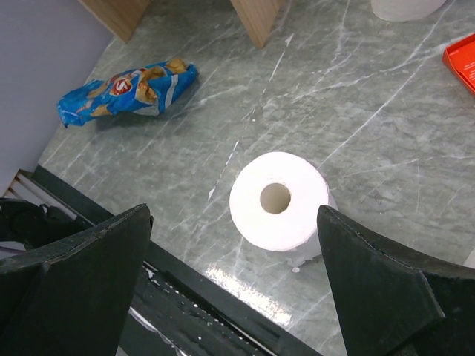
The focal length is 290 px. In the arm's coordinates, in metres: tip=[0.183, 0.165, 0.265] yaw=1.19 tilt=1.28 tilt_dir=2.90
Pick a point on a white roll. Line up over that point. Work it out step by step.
White roll: at (279, 190)
Going straight down, the gripper lands at: (326, 259)
Error right in the picture ≈ -0.027 m
Error up in the picture ≈ 0.065 m
Picture right, in the arm's axes = (cos(yaw), sin(yaw)) = (cos(1.19), sin(1.19)) = (0.372, 0.928)
Picture up, in the arm's axes = (-sin(yaw), cos(yaw)) = (-0.928, 0.372)
Move = error right × picture right + error up × picture up = -0.027 × (0.372, 0.928) + 0.065 × (-0.928, 0.372) = (-0.070, -0.001) m
Goal = tip + move = (0.183, 0.165) + (-0.070, -0.001) = (0.113, 0.164) m
Distance to move = √((-0.070)² + (-0.001)²) = 0.070 m
Already lined up (within 0.02 m)? 0.070 ≥ 0.02, so no
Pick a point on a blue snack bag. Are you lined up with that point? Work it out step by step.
Blue snack bag: at (145, 90)
Going straight down, the gripper lands at: (326, 259)
Error right in the picture ≈ -0.238 m
Error up in the picture ≈ 0.258 m
Picture right, in the arm's axes = (cos(yaw), sin(yaw)) = (cos(1.19), sin(1.19)) = (0.372, 0.928)
Picture up, in the arm's axes = (-sin(yaw), cos(yaw)) = (-0.928, 0.372)
Move = error right × picture right + error up × picture up = -0.238 × (0.372, 0.928) + 0.258 × (-0.928, 0.372) = (-0.328, -0.125) m
Goal = tip + move = (0.183, 0.165) + (-0.328, -0.125) = (-0.145, 0.040) m
Distance to move = √((-0.328)² + (-0.125)²) = 0.351 m
Lined up (within 0.02 m)? 0.351 ≥ 0.02, so no
